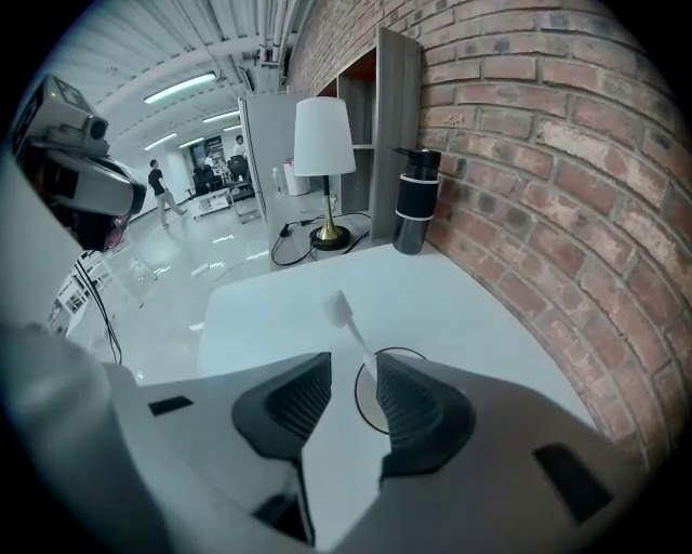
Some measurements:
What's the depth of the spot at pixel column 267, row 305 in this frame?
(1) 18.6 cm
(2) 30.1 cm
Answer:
2
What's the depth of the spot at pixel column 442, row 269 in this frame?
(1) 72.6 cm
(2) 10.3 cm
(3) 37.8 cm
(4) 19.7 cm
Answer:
3
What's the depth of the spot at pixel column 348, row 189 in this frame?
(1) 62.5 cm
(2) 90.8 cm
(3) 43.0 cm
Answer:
1
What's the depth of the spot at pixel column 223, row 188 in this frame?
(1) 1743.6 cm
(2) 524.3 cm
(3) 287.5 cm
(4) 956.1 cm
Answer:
3
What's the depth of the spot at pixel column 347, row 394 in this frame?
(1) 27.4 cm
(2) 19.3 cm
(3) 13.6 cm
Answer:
2
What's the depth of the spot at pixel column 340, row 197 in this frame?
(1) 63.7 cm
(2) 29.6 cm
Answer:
1
